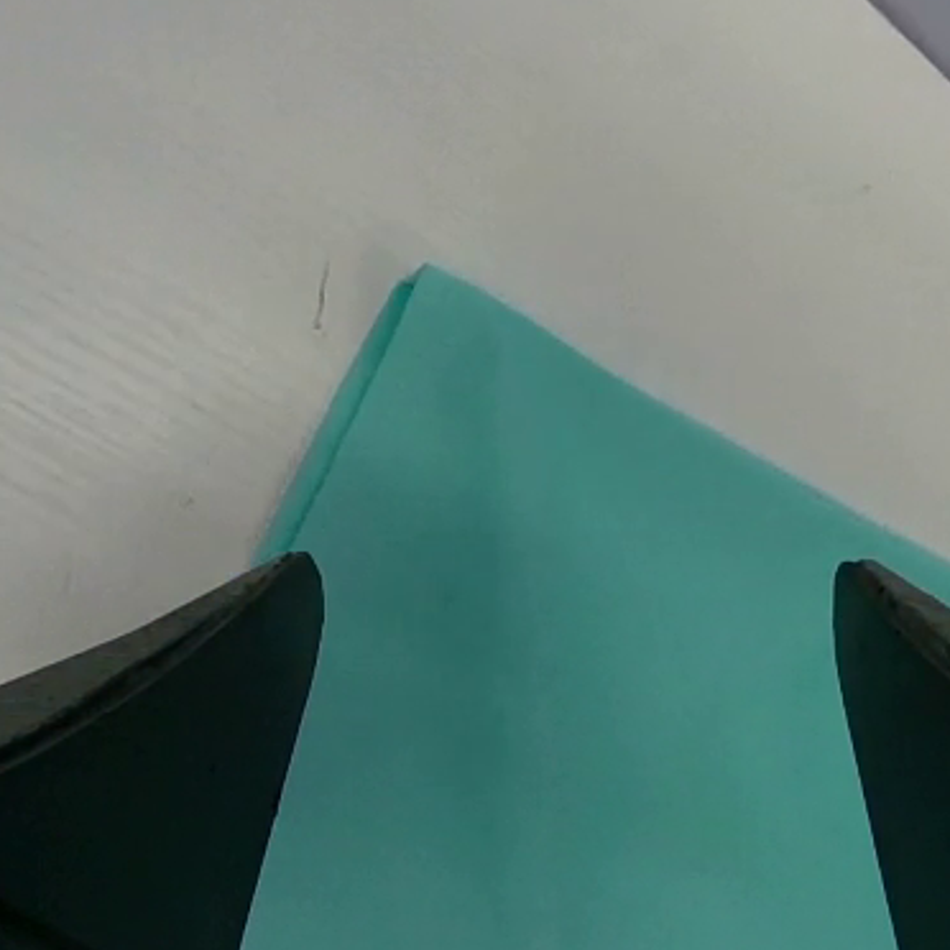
side-to-side offset of the teal cloth at <570, 838> from fingertips left 0.7 centimeters
Need depth of the teal cloth at <570, 838> from the camera. 28.0 centimeters
